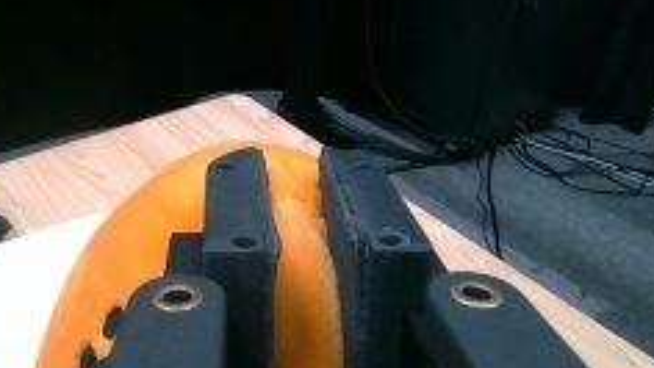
am i right that the point at (333, 361) is further from camera than the point at (489, 51) No
What's the depth to the point at (538, 136)? Tell me briefly. The scene depth at the point at (538, 136) is 2.10 m.
Roughly how far is the point at (345, 89) from the point at (641, 325) in the actual scene? Use a full sentence. The Euclidean distance from the point at (345, 89) to the point at (641, 325) measures 1.00 m.
Which one is more distant from the lens: the point at (635, 258) or the point at (76, 148)? Use a full sentence. Depth comparison of the point at (635, 258) and the point at (76, 148): the farther is the point at (635, 258).
For the point at (641, 325) and the point at (345, 89), whose distance to the camera is larger? Use a full sentence. Looking at the point at (641, 325) and the point at (345, 89), the one further back is the point at (345, 89).
What's the distance between the point at (76, 148) and the point at (489, 51)? Use a full sentence. From the point at (76, 148) to the point at (489, 51) it is 1.27 m.
What distance is there between the point at (538, 136) and the point at (333, 361)? Use a full sentence. The Euclidean distance from the point at (538, 136) to the point at (333, 361) measures 2.14 m.
